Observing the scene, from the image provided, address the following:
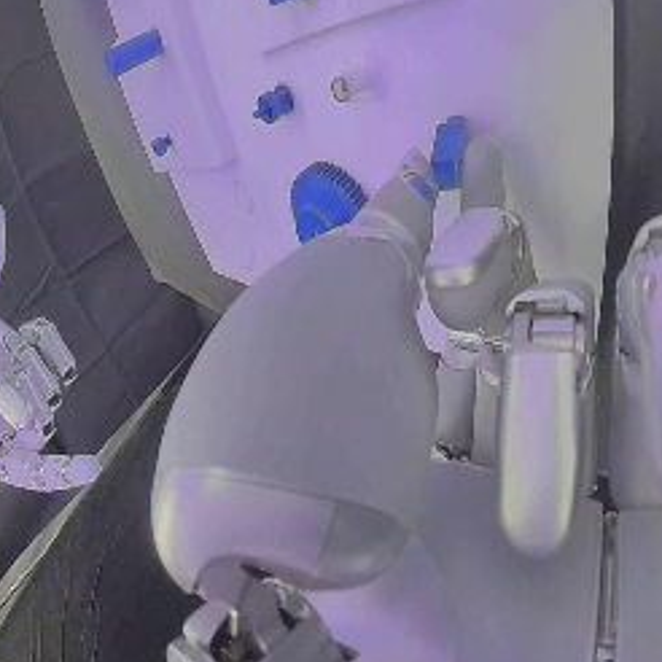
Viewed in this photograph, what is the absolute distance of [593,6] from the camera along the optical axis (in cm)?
6.7

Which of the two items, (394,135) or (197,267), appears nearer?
(394,135)

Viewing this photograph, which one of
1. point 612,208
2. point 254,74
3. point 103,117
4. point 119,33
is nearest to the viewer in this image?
point 612,208

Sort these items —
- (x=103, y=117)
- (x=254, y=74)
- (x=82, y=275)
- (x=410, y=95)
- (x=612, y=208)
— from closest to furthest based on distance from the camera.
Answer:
1. (x=612, y=208)
2. (x=410, y=95)
3. (x=254, y=74)
4. (x=103, y=117)
5. (x=82, y=275)

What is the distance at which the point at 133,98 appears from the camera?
0.919 feet

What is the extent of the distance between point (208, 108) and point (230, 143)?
2.6 cm

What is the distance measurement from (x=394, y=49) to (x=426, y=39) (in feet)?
0.05

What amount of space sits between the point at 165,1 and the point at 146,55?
0.03 meters

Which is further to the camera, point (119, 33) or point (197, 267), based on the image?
point (197, 267)

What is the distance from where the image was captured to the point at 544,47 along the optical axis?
0.275ft

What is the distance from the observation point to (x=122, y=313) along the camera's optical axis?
3.772 ft

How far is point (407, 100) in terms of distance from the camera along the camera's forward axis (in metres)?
0.13

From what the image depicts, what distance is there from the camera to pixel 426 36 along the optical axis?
0.11 m

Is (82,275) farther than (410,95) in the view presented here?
Yes

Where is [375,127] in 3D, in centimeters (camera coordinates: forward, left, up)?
(15.2, -1.8, 7.3)

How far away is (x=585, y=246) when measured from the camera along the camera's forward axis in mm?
112

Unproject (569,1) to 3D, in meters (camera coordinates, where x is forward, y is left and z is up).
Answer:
(0.071, -0.067, 0.076)

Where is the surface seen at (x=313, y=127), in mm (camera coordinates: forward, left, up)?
(179, 11, 84)

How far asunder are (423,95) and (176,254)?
0.47 metres

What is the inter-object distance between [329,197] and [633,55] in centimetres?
14.6

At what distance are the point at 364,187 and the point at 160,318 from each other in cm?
130.1

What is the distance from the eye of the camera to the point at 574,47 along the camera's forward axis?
0.08m

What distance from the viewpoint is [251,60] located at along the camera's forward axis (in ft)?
0.58
